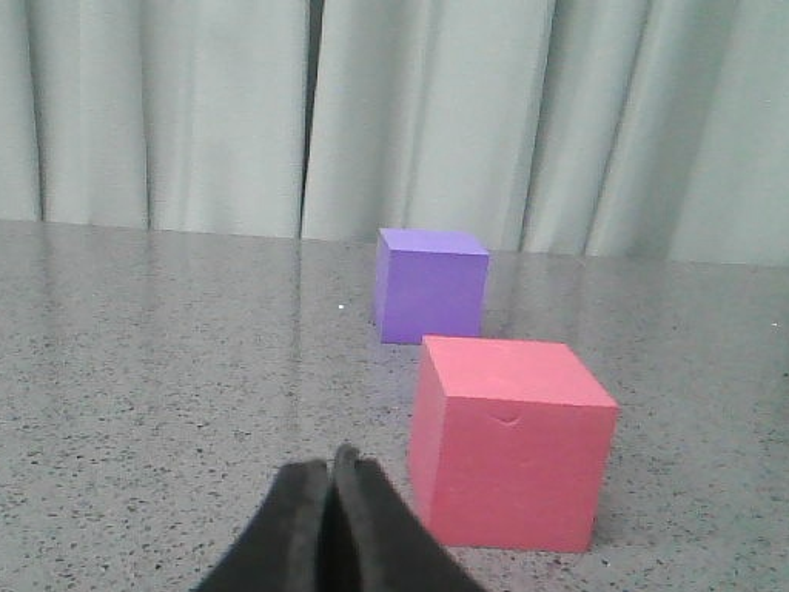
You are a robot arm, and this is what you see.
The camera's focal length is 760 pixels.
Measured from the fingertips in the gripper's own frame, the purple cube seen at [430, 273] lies 6.7 cm right, 5.2 cm down and 34.6 cm forward.
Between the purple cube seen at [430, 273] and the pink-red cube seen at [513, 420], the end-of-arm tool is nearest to the pink-red cube.
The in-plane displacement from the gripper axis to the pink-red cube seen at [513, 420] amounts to 6.7 cm right and 4.7 cm down.
